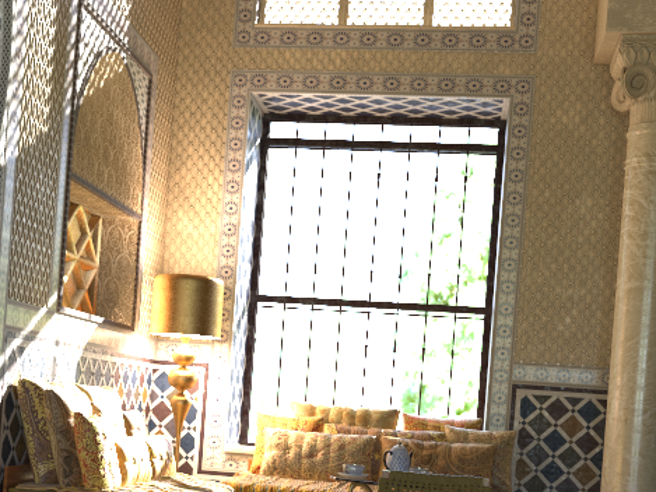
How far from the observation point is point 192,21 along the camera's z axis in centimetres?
1423

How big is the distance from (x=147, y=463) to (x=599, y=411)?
5216 mm

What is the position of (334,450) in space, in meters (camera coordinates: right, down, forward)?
(0.08, 2.09, 12.62)

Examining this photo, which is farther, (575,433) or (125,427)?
(575,433)

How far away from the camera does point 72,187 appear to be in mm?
10976

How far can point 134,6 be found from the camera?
12.4m

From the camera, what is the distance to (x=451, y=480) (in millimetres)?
6933

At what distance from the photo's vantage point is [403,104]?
14221 mm

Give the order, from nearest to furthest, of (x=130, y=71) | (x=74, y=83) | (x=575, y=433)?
(x=74, y=83) < (x=130, y=71) < (x=575, y=433)

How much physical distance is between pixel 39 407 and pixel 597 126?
7015 mm

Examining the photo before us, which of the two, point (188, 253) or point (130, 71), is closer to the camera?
point (130, 71)

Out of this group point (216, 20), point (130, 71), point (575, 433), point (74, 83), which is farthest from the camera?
point (216, 20)

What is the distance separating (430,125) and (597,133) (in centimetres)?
206

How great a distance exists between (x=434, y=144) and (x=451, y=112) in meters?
0.44

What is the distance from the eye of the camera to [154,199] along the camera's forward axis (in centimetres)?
1341

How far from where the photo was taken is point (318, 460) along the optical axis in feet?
41.3

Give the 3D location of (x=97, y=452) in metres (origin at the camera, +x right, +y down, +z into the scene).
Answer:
(-1.74, 1.55, 9.18)

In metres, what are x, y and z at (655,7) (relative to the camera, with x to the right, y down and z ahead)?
(3.10, -2.23, 12.57)

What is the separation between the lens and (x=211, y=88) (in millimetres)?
14100

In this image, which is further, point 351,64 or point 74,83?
point 351,64

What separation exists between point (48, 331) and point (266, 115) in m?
5.58

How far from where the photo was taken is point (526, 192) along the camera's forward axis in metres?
13.6

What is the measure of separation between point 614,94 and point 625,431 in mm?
3484
